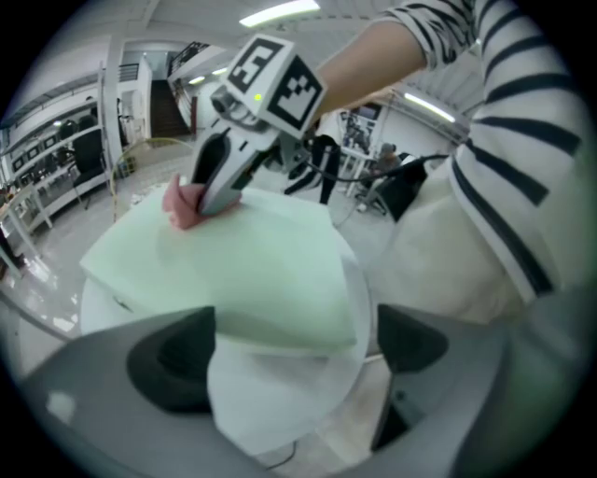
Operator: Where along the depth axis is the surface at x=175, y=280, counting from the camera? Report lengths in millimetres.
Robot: roughly 99 mm
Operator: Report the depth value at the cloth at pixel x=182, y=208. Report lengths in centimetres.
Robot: roughly 11.5 cm
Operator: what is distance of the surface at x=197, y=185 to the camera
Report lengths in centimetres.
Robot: roughly 13.2 cm
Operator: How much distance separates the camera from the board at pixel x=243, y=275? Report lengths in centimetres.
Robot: roughly 12.3 cm
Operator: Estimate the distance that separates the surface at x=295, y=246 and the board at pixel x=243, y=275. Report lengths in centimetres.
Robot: roughly 6.7 cm
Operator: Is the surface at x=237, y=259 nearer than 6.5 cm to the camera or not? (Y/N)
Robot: N
